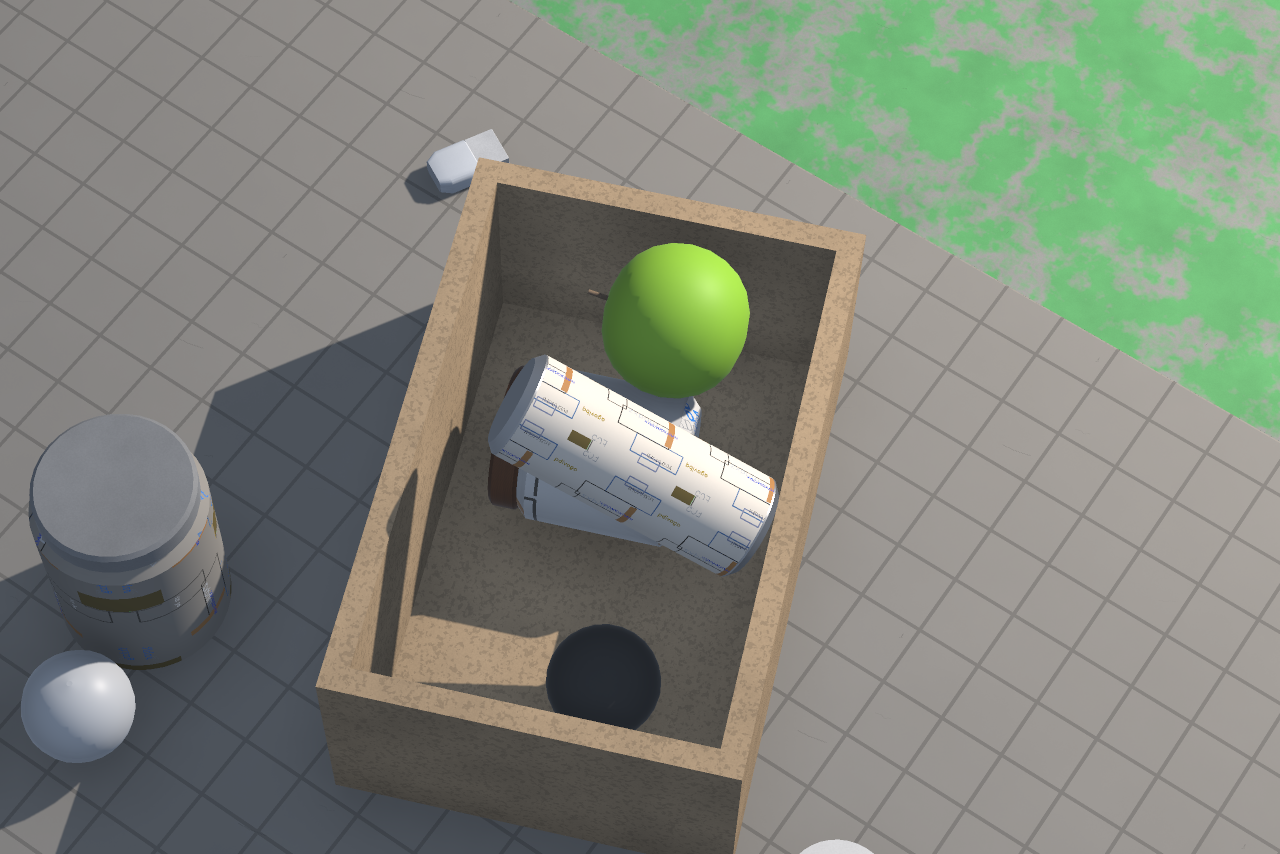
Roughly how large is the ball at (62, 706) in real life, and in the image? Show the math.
True size ≈ 5.4 cm
Endpoints: (21, 706), (135, 706)
Size in pixels = 135 - 21 = 114 px
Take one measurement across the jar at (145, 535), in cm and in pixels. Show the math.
True size ≈ 8.4 cm
Endpoints: (46, 569), (215, 513)
Size in pixels = √((215 - 46)² + (569 - 513)²) = 178 px
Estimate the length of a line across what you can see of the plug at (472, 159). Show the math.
True size ≈ 4.3 cm
Endpoints: (432, 177), (502, 147)
Size in pixels = √((502 - 432)² + (177 - 147)²) = 76 px
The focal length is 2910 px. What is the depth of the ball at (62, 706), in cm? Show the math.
Depth = focal length × true size / size in pixels = 2910 × 5.4 / 114 = 137.8 cm
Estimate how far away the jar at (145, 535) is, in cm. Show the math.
Depth = focal length × true size / size in pixels = 2910 × 8.4 / 178 = 137.3 cm
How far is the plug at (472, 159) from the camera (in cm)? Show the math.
Depth = focal length × true size / size in pixels = 2910 × 4.3 / 76 = 164.6 cm
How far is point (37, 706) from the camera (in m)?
1.404
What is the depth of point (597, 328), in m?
1.564
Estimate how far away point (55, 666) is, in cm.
141.1
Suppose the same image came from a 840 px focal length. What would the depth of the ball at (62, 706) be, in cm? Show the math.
Depth = focal length × true size / size in pixels = 840 × 5.4 / 114 = 39.8 cm
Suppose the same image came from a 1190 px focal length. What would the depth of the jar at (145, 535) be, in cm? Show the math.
Depth = focal length × true size / size in pixels = 1190 × 8.4 / 178 = 56.2 cm
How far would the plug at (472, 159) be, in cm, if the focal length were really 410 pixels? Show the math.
Depth = focal length × true size / size in pixels = 410 × 4.3 / 76 = 23.2 cm
